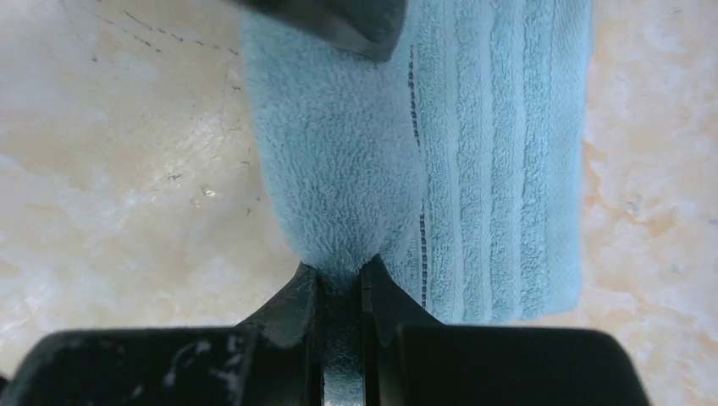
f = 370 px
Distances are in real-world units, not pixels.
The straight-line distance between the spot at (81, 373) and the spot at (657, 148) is 243 millimetres.
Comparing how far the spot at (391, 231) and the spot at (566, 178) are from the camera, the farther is the spot at (566, 178).
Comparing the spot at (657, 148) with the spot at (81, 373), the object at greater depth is the spot at (657, 148).
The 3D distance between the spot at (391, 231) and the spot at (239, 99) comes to 78 millimetres.
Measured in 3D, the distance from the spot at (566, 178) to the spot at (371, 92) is 111 millimetres.
